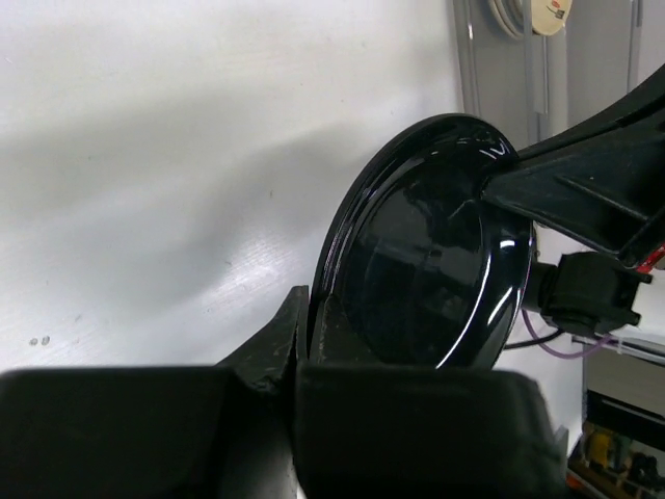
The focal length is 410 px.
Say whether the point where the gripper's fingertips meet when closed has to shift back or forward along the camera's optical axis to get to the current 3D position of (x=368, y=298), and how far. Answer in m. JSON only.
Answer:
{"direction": "forward", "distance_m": 0.024}

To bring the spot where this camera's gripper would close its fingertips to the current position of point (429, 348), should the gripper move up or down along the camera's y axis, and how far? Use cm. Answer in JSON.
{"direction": "down", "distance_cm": 3.1}

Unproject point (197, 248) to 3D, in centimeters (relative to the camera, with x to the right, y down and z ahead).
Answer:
(-8.8, -0.3, 26.6)

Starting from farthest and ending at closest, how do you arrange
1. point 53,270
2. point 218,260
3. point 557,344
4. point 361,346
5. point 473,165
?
1. point 557,344
2. point 218,260
3. point 53,270
4. point 473,165
5. point 361,346

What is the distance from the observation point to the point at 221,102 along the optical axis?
0.263 metres

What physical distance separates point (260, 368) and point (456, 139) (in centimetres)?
13.8

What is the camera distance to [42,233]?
209mm

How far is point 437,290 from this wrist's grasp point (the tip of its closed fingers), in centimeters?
7.8

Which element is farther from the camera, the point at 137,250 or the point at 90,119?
the point at 137,250

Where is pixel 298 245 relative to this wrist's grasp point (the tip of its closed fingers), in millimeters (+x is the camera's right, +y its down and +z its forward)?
(-20, -22, 170)

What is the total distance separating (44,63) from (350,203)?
0.178 meters

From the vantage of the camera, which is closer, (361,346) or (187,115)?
(361,346)

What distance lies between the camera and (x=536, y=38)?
526mm

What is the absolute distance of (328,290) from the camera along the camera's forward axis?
135 mm

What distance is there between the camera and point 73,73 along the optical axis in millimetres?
208

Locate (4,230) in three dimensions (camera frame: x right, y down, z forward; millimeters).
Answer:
(-162, -11, 199)

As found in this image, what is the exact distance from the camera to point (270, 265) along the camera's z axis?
0.306 meters

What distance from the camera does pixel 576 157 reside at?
0.189m

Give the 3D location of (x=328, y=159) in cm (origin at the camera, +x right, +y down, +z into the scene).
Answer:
(-0.3, -7.5, 32.7)

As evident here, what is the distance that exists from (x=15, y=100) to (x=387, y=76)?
0.889 ft

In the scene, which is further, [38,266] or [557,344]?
[557,344]

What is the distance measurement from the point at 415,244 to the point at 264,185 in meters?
0.144

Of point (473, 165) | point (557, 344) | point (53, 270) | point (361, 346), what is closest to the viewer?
point (361, 346)

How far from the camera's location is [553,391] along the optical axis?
0.745 metres

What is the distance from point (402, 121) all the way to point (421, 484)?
0.382m

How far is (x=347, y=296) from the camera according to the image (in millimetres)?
163

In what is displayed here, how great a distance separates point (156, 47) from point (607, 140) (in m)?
0.242
